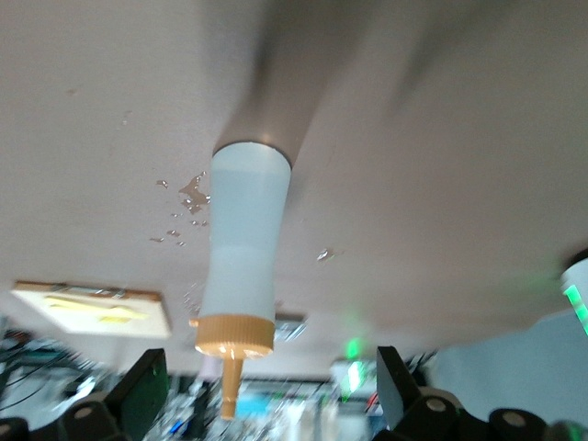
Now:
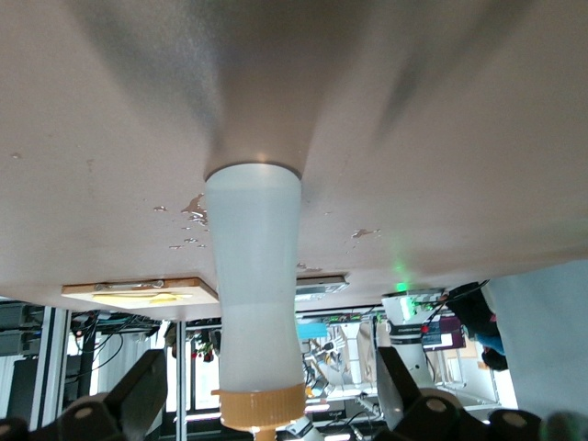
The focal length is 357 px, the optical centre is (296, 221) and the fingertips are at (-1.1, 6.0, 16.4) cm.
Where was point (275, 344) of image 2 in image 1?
[255, 282]
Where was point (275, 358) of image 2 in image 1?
[254, 294]
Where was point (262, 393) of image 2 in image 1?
[238, 316]
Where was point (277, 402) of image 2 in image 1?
[249, 329]
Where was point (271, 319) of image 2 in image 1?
[255, 262]
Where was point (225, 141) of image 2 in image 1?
[241, 114]
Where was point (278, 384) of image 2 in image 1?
[254, 313]
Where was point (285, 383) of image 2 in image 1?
[259, 314]
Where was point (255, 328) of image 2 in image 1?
[241, 265]
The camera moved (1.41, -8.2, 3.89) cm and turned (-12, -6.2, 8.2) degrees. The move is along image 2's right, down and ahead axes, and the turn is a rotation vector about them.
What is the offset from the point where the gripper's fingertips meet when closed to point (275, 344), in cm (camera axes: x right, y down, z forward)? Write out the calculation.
In image 1: (255, 282)
Lens distortion: small
Without the rotation = (255, 282) rotated by (12, 6.2, -8.2) degrees = (298, 209)
Parallax in y = 209 - 344 = -135 px
Pixels from centre = 209 - 221 = -12 px
Depth = (focal length * move down - pixels from centre * move ahead) / parallax = (357 * (-8.2) - (-12) * 3.89) / (-135) = (-2927.4 - (-46.68)) / (-135) = -2880.72 / (-135) = 21.3 cm
Right of the camera = (x - centre x) * depth / focal length = (275 - 296) * 21.3 / 357 = -1.3 cm
Down from the camera = (y - centre y) * depth / focal length = (344 - 221) * 21.3 / 357 = 7.3 cm
From the fingertips = (right, down, depth) - fingertips = (-1.3, 7.3, 21.3) - (-1.1, 6.0, 16.4) = (-0.2, 1.3, 4.9) cm
Between the fingers? no
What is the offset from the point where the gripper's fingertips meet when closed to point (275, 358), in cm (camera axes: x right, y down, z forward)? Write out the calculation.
In image 1: (254, 294)
Lens distortion: small
Without the rotation = (254, 294) rotated by (12, 6.2, -8.2) degrees = (299, 221)
Parallax in y = 221 - 358 = -137 px
Pixels from centre = 221 - 221 = 0 px
Depth = (focal length * move down - pixels from centre * move ahead) / parallax = (357 * (-8.2) - 0 * 3.89) / (-137) = (-2927.4 - 0) / (-137) = -2927.4 / (-137) = 21.4 cm
Right of the camera = (x - centre x) * depth / focal length = (275 - 296) * 21.4 / 357 = -1.3 cm
Down from the camera = (y - centre y) * depth / focal length = (358 - 221) * 21.4 / 357 = 8.2 cm
From the fingertips = (right, down, depth) - fingertips = (-1.3, 8.2, 21.4) - (-1.1, 6.0, 16.4) = (-0.2, 2.2, 5.0) cm
Between the fingers? no
